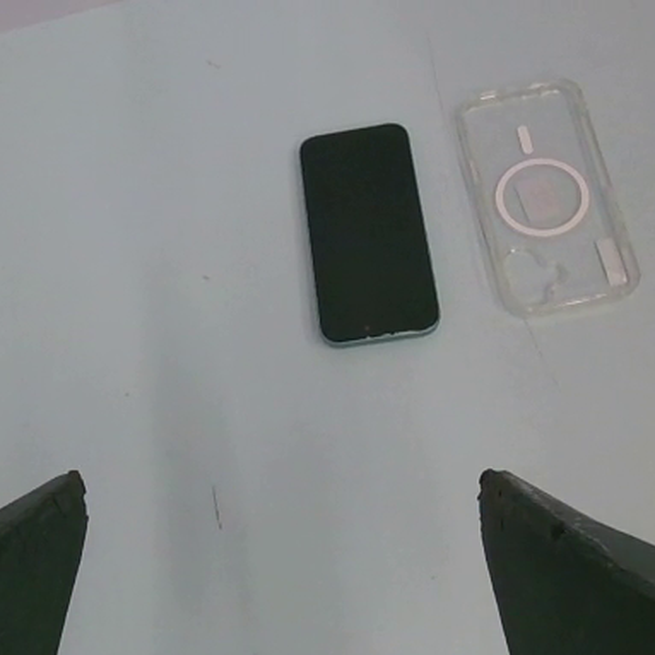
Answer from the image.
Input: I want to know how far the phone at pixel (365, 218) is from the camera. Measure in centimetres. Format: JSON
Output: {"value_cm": 41.0}
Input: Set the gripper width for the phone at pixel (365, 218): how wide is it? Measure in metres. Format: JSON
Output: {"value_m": 0.069}
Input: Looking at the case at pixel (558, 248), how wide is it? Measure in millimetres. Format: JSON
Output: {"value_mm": 80}
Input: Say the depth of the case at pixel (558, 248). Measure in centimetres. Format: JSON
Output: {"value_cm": 39.3}
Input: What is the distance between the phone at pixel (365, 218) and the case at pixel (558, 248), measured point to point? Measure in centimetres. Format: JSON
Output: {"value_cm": 11.6}
